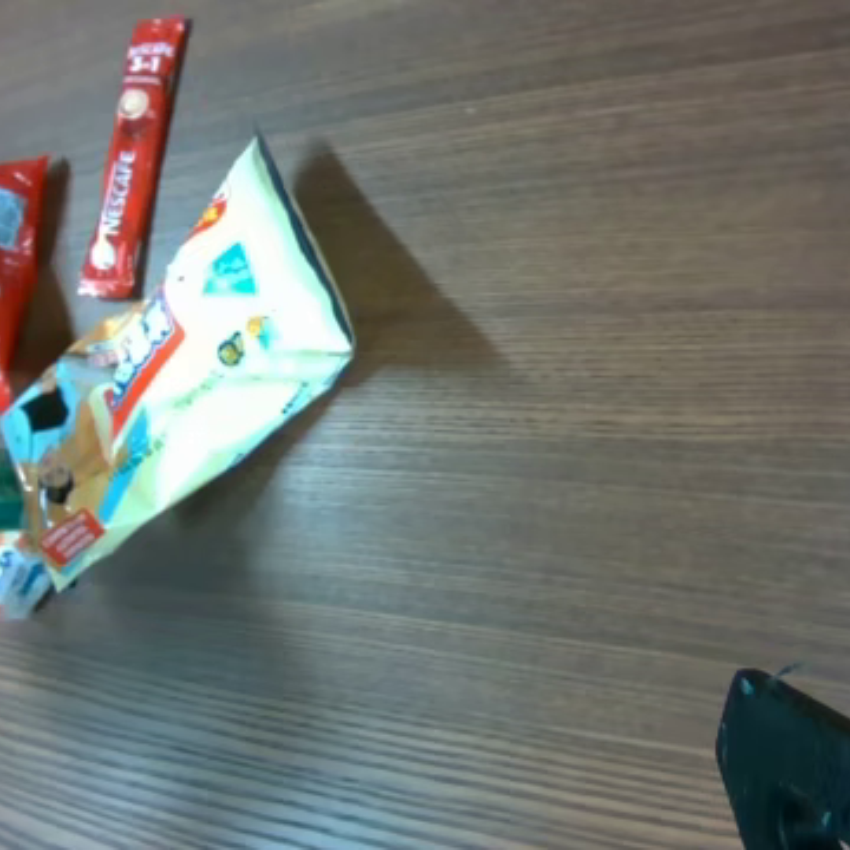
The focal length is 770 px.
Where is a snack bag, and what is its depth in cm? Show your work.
Pixel: (187, 376)
Endpoints: (38, 540), (311, 242)
Span in the image = √((311 - 38)² + (540 - 242)²) = 404 px
True span ≈ 18.2 cm
Depth = focal length × true span / span in the image = 770 × 18.2 / 404 = 34.7 cm
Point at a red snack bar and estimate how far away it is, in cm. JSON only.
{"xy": [131, 175], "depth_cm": 41.2}
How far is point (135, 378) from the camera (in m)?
0.352
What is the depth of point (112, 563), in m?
0.409
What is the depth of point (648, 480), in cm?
30.5
